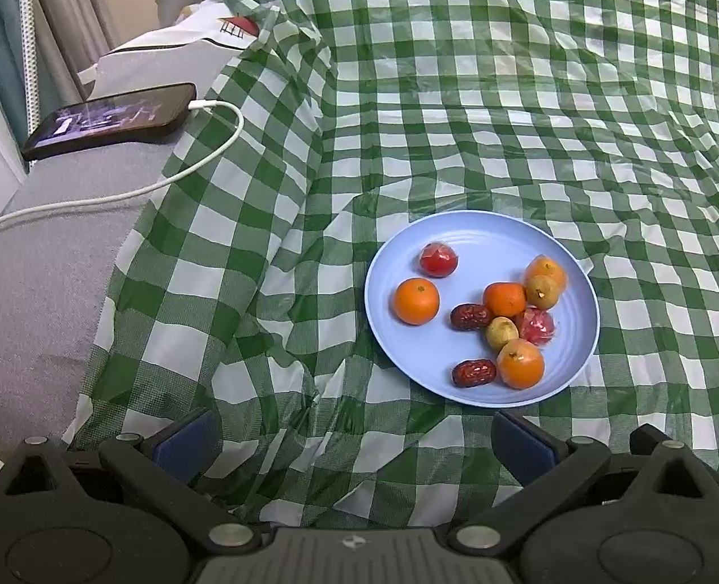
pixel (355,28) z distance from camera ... 0.552m
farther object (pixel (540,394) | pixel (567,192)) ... pixel (567,192)
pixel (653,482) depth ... 0.065m
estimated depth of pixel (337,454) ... 0.270m
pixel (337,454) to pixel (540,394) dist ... 0.153m
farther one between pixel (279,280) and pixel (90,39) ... pixel (90,39)
